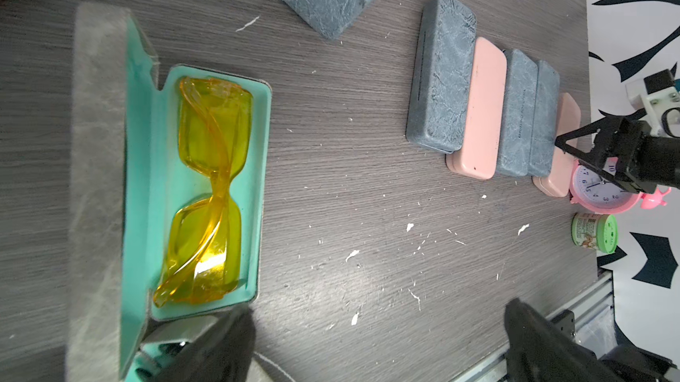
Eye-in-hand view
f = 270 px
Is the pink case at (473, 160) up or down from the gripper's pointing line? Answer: Move down.
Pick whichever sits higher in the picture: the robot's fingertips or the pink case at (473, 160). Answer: The pink case at (473, 160) is higher in the picture.
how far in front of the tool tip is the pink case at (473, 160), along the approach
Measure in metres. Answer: Approximately 0.230 meters.
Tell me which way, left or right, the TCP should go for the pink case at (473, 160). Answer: Right, I think.
